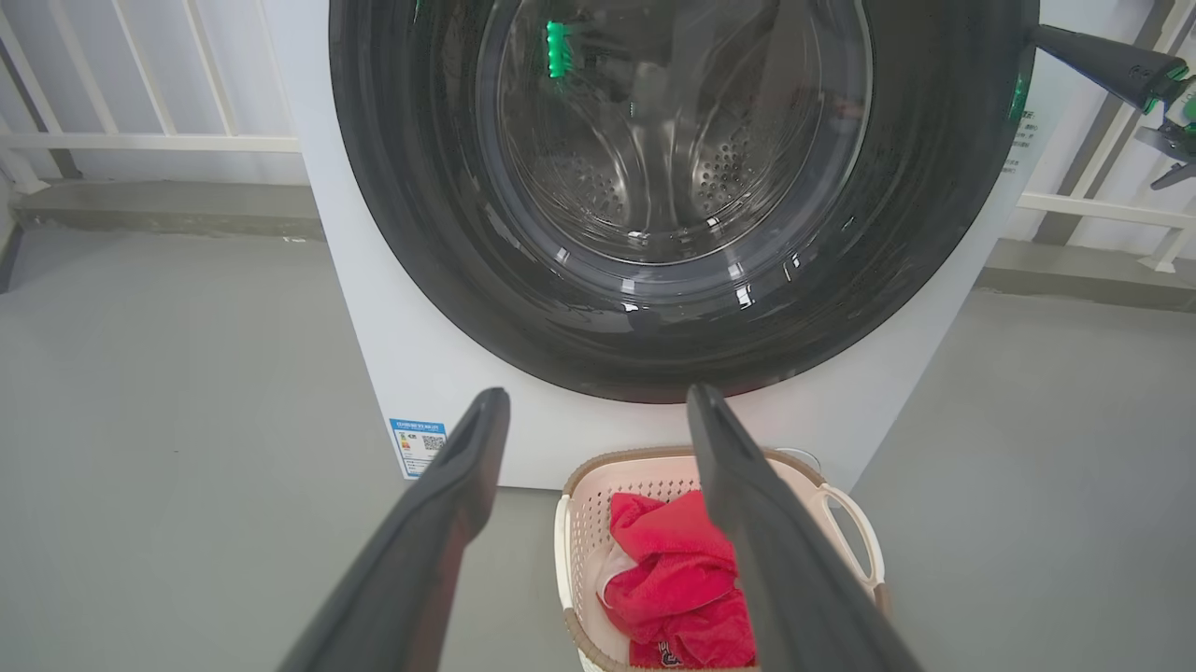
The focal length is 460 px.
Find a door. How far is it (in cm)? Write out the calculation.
Location: (421, 233)
Edges: (365, 202), (984, 202)
Apparent size = 984 - 365 = 619 px
Real size ≈ 45.1 cm
Distance from the camera = focal length · real size / apparent size = 460 · 45.1 / 619 = 33.5 cm
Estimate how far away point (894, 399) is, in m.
0.468
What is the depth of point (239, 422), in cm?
68.0
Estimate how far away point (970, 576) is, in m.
0.528
